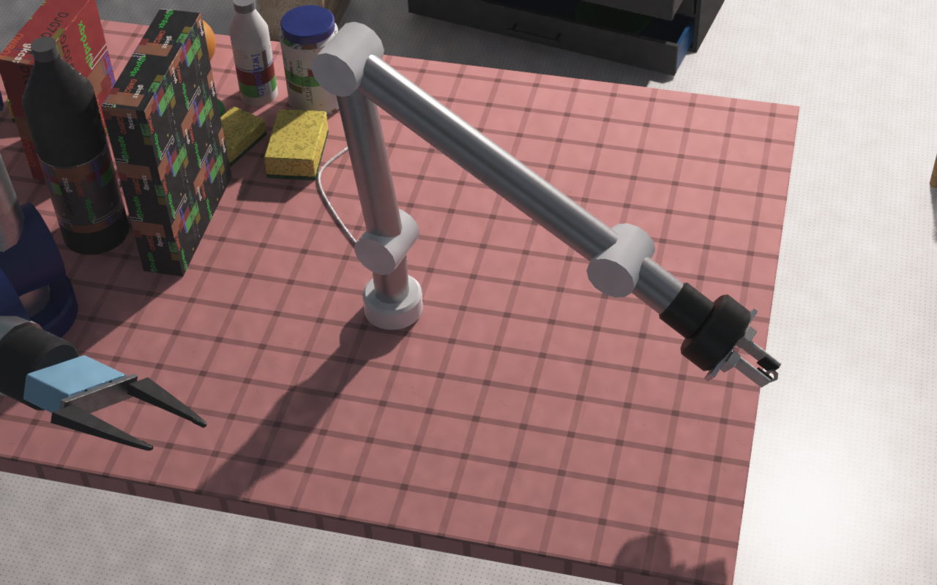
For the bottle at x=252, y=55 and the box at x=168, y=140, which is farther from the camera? The bottle
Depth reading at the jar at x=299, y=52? 2.13m
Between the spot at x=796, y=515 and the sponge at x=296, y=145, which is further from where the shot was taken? The spot at x=796, y=515
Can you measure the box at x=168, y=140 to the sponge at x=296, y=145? 0.27m
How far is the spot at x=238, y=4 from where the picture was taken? 2.13m
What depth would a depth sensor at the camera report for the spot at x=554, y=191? 1.68m
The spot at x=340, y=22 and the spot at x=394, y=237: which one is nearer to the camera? The spot at x=394, y=237
